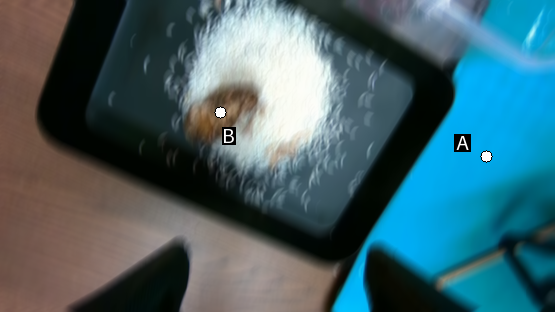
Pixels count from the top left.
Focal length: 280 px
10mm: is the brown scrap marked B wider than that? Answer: yep
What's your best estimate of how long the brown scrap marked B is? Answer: roughly 67mm
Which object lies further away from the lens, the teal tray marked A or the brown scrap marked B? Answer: the teal tray
